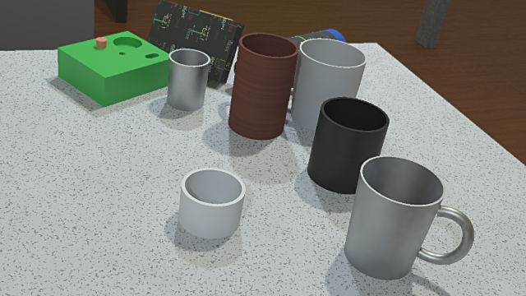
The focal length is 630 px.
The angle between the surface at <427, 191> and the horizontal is 87 degrees.
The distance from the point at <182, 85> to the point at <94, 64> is 107 millimetres.
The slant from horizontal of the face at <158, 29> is 62 degrees.
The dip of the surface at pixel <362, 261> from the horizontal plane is 87 degrees.
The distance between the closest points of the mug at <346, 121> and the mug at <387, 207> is 57 millimetres.
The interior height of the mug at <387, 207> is 82 millimetres.
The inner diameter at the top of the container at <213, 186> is 53 millimetres.
